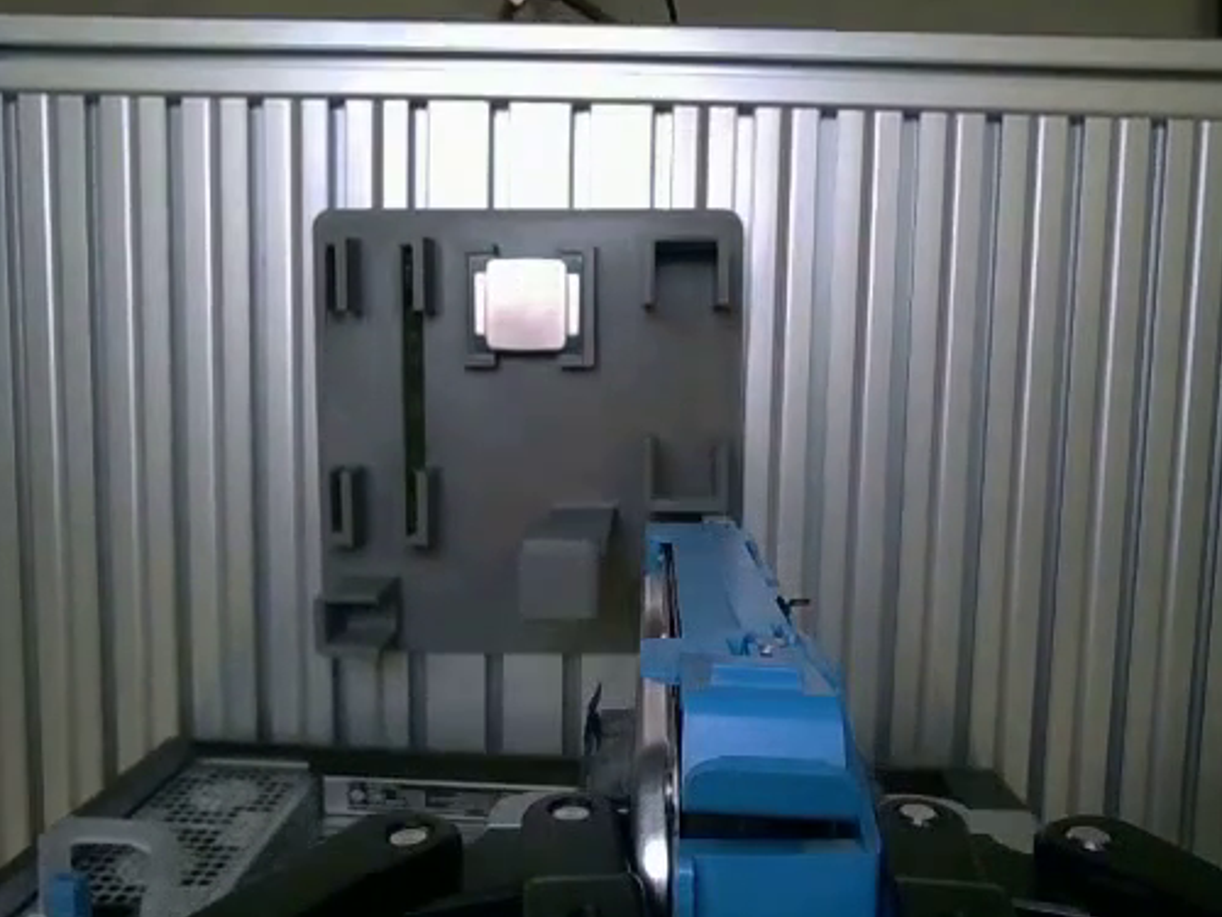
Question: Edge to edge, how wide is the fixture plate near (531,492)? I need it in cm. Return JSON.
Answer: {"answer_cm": 21}

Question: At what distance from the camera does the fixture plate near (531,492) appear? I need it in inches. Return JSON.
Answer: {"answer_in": 18}

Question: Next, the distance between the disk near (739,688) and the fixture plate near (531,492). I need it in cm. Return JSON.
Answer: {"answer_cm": 37}

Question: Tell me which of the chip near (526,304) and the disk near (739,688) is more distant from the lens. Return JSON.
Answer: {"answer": "chip"}

